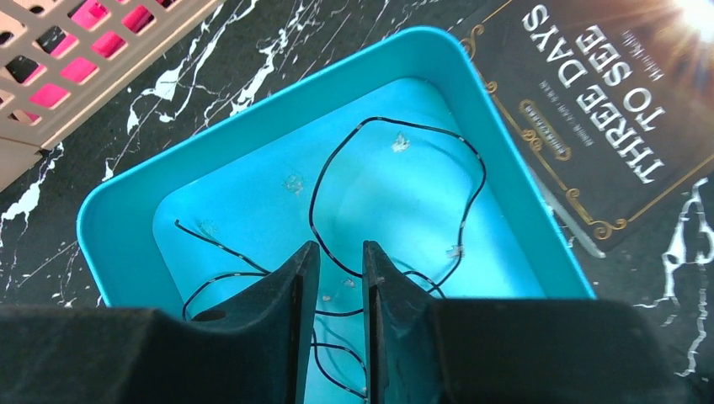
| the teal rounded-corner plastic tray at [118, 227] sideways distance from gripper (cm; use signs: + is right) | -10.7 |
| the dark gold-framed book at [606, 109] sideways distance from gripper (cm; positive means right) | 14.3 |
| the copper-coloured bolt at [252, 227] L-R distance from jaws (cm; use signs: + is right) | copper-coloured bolt not visible |
